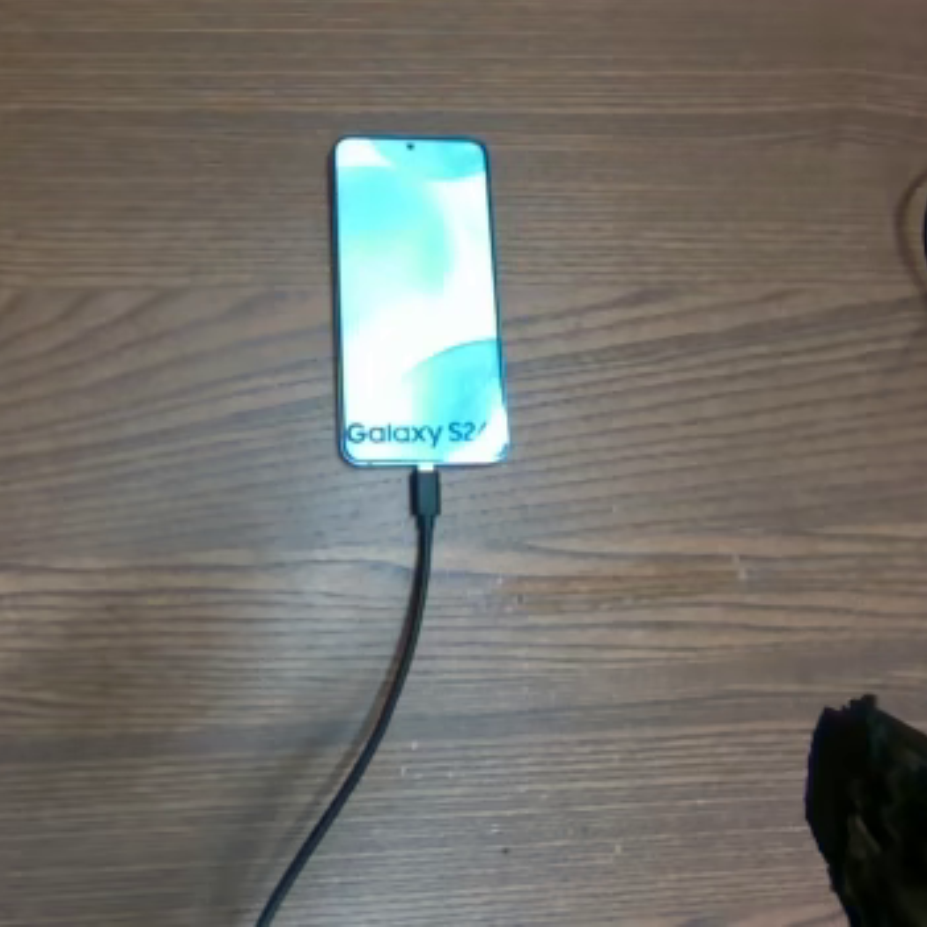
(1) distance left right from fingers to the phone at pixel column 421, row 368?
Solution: It's 2.7cm to the right.
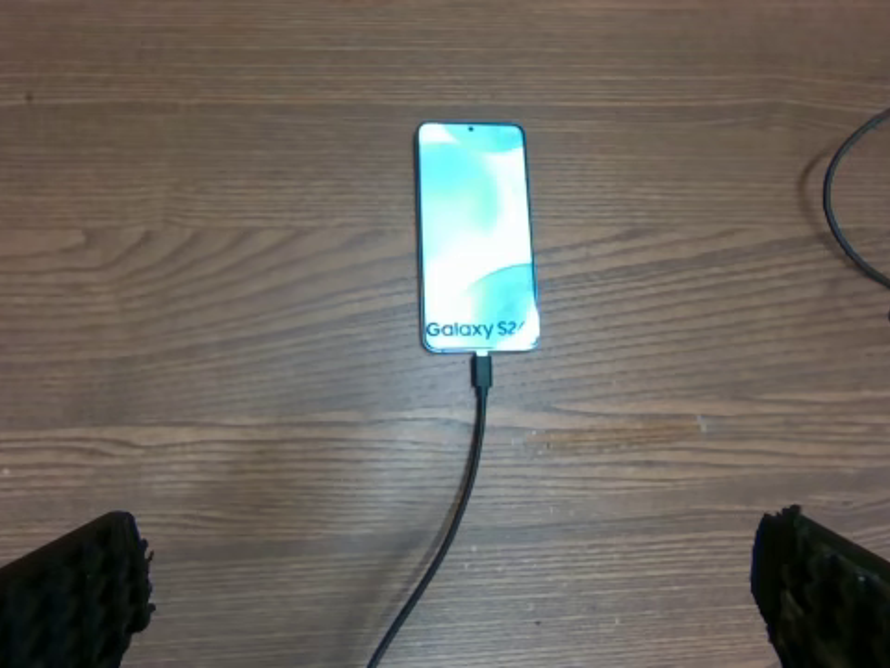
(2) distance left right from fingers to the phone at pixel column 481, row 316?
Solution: It's 2.7cm to the right.
